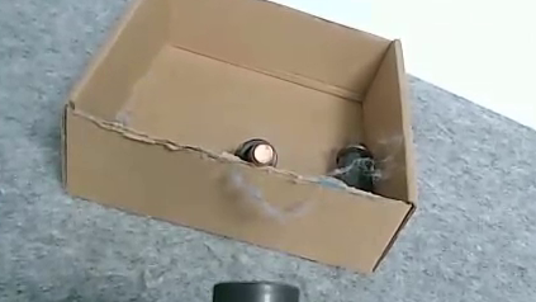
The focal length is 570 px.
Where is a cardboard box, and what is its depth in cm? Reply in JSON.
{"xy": [207, 67], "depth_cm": 36.1}
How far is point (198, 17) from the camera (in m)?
0.349
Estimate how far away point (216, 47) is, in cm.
36.2
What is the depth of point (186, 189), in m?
0.246
